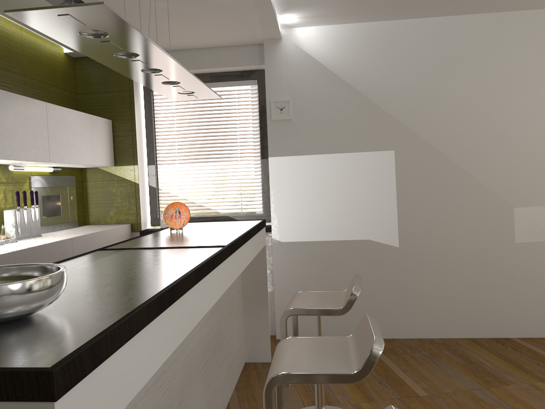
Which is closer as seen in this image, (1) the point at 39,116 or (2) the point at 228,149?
(1) the point at 39,116

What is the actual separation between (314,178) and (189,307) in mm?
2724

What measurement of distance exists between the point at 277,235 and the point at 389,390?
5.30ft

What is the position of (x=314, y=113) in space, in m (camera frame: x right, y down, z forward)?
(0.37, -0.79, 4.13)

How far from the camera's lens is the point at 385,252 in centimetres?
413

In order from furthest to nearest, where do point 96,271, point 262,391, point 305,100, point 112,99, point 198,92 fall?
point 112,99 → point 305,100 → point 262,391 → point 198,92 → point 96,271

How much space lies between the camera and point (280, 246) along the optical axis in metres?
4.22

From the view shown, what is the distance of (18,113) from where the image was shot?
3.06 m

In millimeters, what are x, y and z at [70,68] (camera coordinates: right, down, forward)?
(-1866, -1256, 4360)

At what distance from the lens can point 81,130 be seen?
3860 mm

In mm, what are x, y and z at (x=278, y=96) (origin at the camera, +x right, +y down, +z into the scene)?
(49, -953, 4154)

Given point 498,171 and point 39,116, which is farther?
point 498,171

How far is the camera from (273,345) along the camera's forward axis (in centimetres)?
411

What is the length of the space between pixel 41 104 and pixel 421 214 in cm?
311

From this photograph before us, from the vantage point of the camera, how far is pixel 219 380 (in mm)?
2857

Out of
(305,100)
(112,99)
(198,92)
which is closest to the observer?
(198,92)

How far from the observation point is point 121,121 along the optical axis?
4.43 meters

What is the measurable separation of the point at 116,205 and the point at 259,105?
5.44ft

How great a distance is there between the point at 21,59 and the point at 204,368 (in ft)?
9.09

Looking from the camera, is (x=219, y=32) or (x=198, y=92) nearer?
(x=198, y=92)

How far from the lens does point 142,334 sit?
1.18 metres

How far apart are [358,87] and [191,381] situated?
9.28ft

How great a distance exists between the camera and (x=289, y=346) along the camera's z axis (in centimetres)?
197
